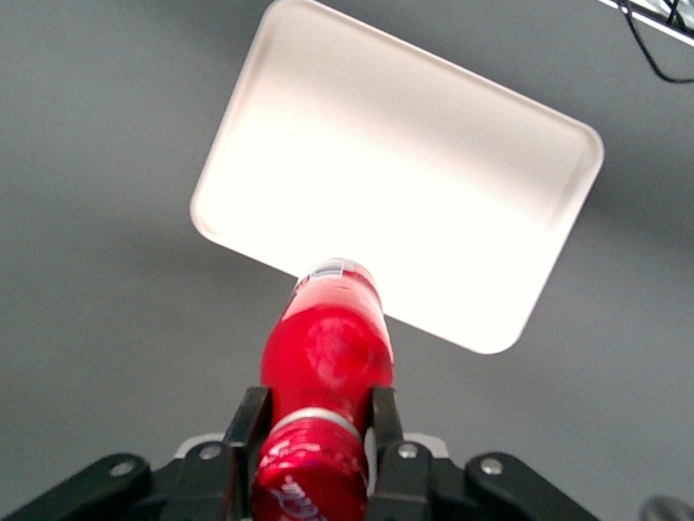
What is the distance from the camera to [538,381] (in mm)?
540

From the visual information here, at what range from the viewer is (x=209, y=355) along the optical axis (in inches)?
20.85

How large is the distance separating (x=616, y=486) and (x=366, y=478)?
0.583 meters

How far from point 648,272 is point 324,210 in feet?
1.181

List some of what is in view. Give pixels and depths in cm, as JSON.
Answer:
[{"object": "bottle", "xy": [330, 337], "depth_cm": 16.7}]

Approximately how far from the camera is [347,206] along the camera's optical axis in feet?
1.645

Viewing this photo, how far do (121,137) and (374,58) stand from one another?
272 mm

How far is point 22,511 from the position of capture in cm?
9.3

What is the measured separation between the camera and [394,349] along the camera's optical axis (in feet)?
1.742

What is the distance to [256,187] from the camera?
0.497 metres

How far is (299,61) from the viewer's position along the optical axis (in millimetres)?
475

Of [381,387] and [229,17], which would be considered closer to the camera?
[381,387]

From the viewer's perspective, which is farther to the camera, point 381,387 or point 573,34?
point 573,34

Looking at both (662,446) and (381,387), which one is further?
(662,446)

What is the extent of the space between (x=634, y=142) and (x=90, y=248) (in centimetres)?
58.6

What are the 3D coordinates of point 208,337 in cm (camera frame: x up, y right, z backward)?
(-8.4, -15.3, -52.6)

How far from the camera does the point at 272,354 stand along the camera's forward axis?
17.1 cm

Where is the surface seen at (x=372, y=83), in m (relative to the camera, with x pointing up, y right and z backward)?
(0.180, 0.026, -0.479)
